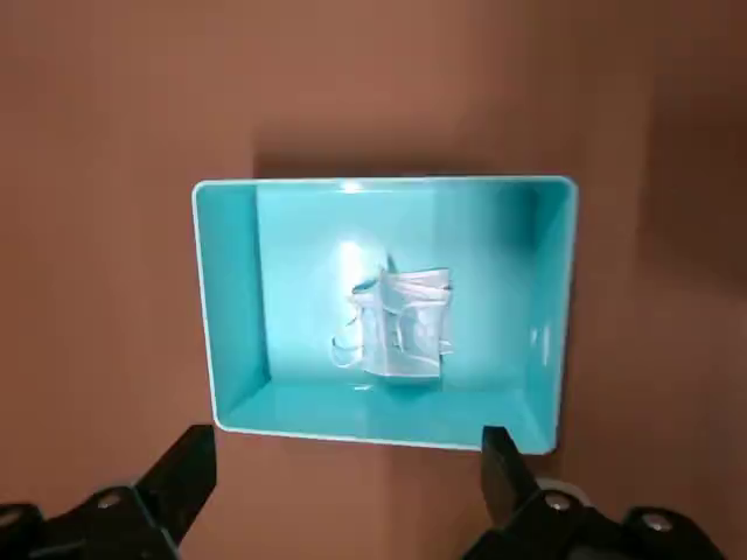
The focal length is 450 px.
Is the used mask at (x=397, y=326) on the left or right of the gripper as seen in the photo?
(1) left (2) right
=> 2
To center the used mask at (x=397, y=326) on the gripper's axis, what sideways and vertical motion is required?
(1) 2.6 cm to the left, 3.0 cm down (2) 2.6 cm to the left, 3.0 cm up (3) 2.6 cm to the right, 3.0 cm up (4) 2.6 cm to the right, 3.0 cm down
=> 4
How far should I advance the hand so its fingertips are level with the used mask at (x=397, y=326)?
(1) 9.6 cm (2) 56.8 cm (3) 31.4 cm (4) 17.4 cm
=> 3
